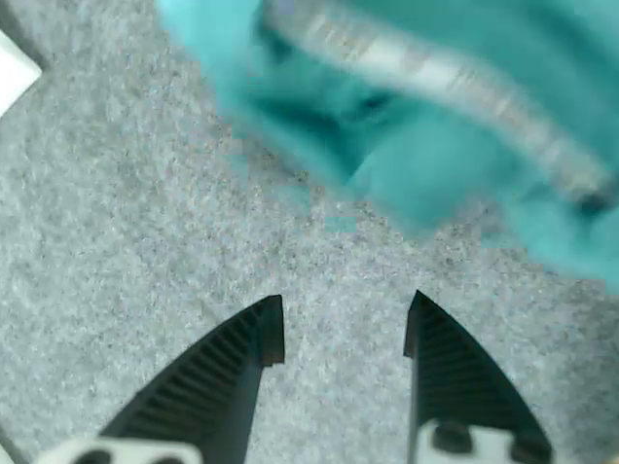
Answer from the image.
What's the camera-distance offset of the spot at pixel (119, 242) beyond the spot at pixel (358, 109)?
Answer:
about 3.6 centimeters
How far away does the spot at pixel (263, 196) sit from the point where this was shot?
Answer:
about 16.8 centimeters
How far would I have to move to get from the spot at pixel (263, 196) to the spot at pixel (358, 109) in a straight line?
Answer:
about 4.9 centimeters
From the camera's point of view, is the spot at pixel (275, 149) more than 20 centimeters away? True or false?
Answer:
false
